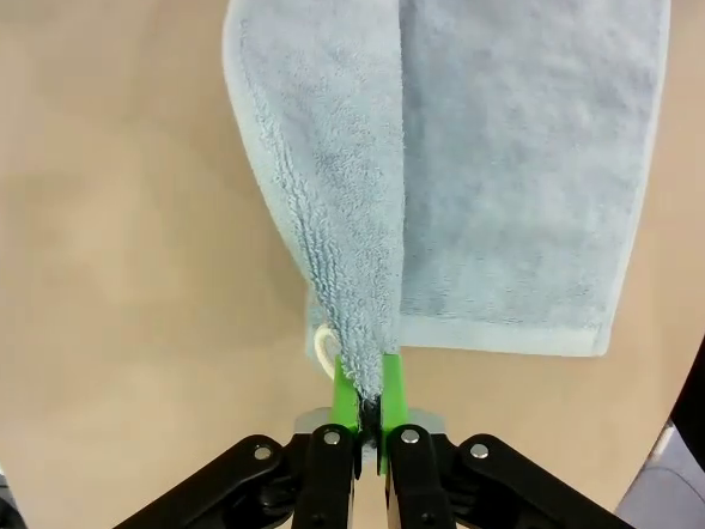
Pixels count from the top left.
From the towel at (508, 162), how far is the point at (527, 196) (mm)? No need to be exact.
23 millimeters
From where this photo was taken, how far away is the point at (527, 196) (mm)? No need to be exact.
231 millimeters
If I'm looking through this camera, how far away is the towel at (508, 162) (mm)? No need to be exact.
226 millimeters
Camera distance of the point at (117, 316) (mm)? No need to be exact.
242 millimeters
Along the viewing direction, how far away is the point at (559, 528) (mm)? No need to be exact.
72 millimeters
The point at (43, 442): how much farther than the point at (380, 168) (mm)? No need to be exact.
134 millimeters
